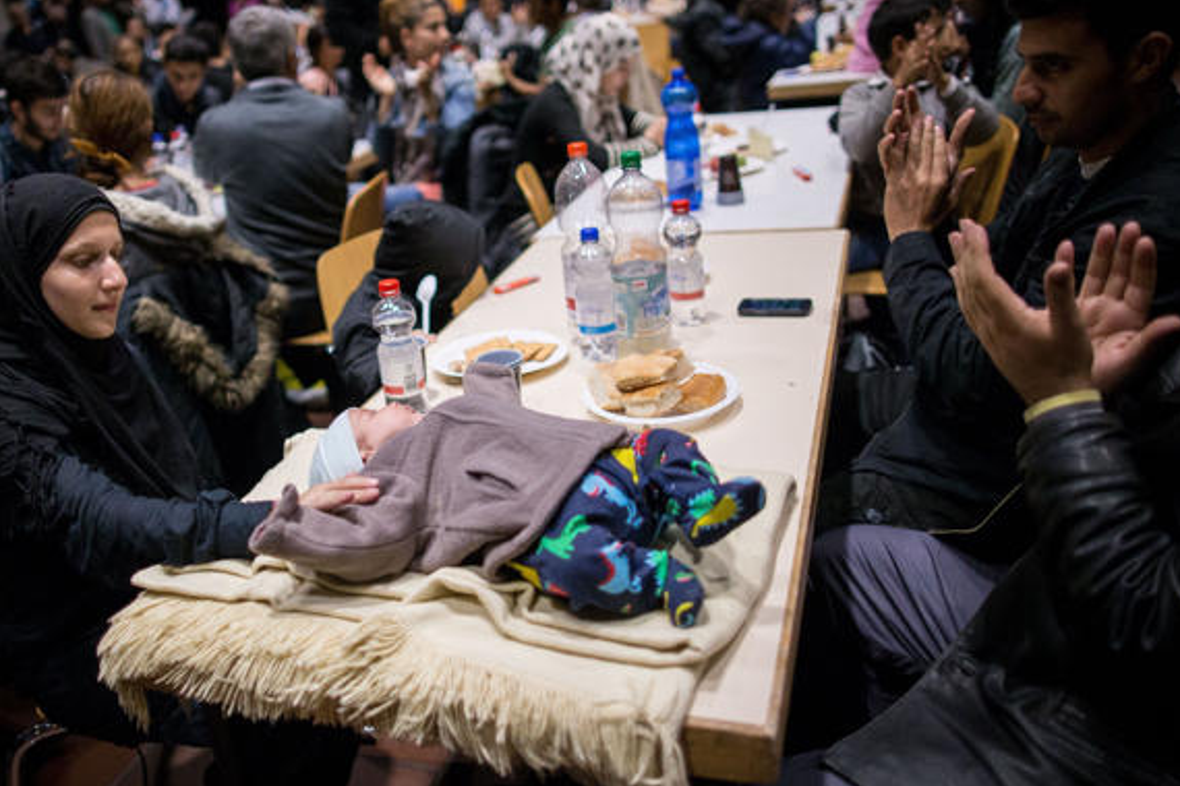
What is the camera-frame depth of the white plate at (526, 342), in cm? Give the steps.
Edges: (427, 357), (569, 350)
True size across the view ≈ 31.6 cm
Size in the image = √((569 - 427)² + (357 - 350)²) = 142 px
Focal length ≈ 900 px
Distance from the camera = focal length × true size / size in the image = 900 × 31.6 / 142 = 200.3 cm
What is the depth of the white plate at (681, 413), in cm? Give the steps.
Edges: (587, 411), (739, 385)
True size across the view ≈ 27.0 cm
Size in the image = √((739 - 587)² + (411 - 385)²) = 154 px
Distance from the camera = focal length × true size / size in the image = 900 × 27.0 / 154 = 157.8 cm
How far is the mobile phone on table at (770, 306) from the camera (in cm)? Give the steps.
Edges: (737, 307), (812, 307)
True size across the view ≈ 17.0 cm
Size in the image = 812 - 737 = 75 px
Distance from the camera = focal length × true size / size in the image = 900 × 17.0 / 75 = 204.0 cm
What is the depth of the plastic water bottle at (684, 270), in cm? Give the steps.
Edges: (679, 198), (692, 325)
True size across the view ≈ 30.5 cm
Size in the image = √((692 - 679)² + (325 - 198)²) = 128 px
Distance from the camera = focal length × true size / size in the image = 900 × 30.5 / 128 = 214.5 cm
